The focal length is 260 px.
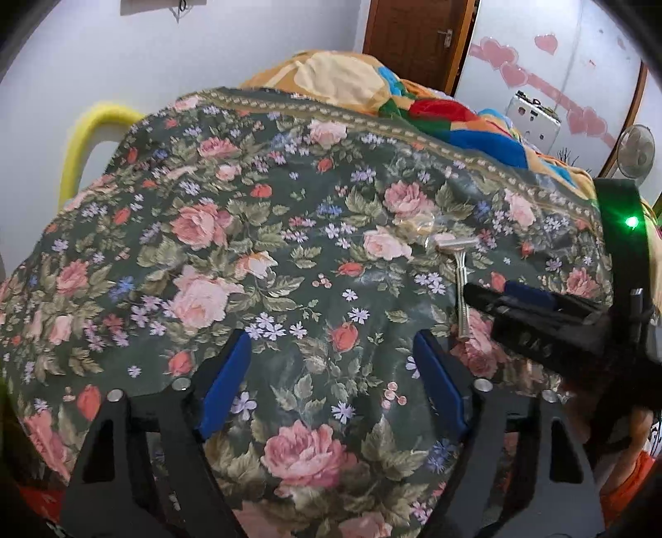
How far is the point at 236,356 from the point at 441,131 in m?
0.425

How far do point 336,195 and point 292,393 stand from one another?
0.656 feet

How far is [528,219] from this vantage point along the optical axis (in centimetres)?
24.6

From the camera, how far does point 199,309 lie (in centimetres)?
17.3

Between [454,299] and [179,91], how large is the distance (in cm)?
117.2

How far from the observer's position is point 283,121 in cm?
31.1

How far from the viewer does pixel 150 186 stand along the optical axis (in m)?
0.236

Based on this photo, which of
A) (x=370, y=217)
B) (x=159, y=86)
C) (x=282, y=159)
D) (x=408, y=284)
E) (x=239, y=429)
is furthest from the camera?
(x=159, y=86)

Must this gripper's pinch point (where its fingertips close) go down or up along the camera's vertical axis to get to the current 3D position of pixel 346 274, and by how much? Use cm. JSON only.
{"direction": "up", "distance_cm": 2.9}

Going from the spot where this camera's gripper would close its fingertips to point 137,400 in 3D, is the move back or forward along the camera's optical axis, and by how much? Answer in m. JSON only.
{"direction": "back", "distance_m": 0.071}

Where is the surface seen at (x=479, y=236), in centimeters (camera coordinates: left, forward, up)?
(-16.6, 25.1, 3.5)

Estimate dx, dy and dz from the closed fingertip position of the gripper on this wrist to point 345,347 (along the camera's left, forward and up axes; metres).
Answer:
(-0.010, 0.038, -0.021)

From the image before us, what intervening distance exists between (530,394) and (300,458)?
0.610 ft

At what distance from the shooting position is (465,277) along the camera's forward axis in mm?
206

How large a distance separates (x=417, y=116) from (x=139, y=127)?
48.9 centimetres

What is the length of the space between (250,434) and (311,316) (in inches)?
3.70

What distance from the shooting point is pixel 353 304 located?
19.1 cm

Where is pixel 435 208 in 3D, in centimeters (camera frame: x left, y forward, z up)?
(-11.5, 26.1, 6.5)

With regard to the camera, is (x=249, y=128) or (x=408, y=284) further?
(x=249, y=128)

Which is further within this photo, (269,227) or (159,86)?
(159,86)

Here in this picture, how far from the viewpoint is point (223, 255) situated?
7.98 inches

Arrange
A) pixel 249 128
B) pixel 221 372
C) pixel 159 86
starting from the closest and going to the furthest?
pixel 221 372 < pixel 249 128 < pixel 159 86

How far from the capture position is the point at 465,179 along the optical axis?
0.258m

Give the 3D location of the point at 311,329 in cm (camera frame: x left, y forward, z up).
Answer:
(1.4, 17.5, -4.4)

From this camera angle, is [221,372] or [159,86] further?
[159,86]

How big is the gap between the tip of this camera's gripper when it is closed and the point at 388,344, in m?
0.061

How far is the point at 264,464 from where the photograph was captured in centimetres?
11.4
